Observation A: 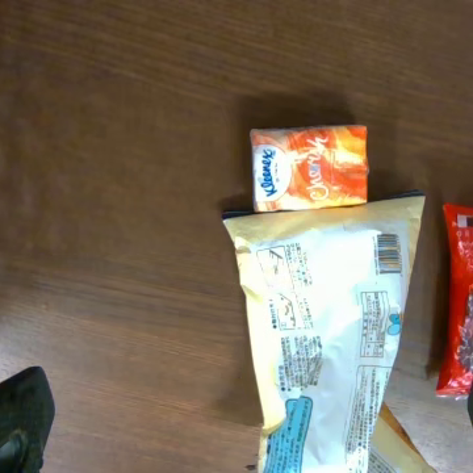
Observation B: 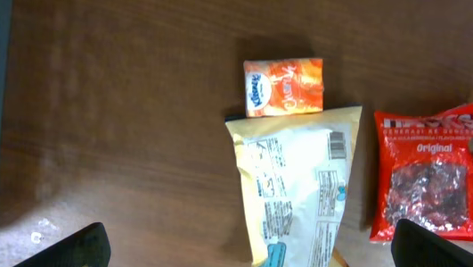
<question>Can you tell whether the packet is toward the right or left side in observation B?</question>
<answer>Right.</answer>
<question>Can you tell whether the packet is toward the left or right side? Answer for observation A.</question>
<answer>Right.</answer>
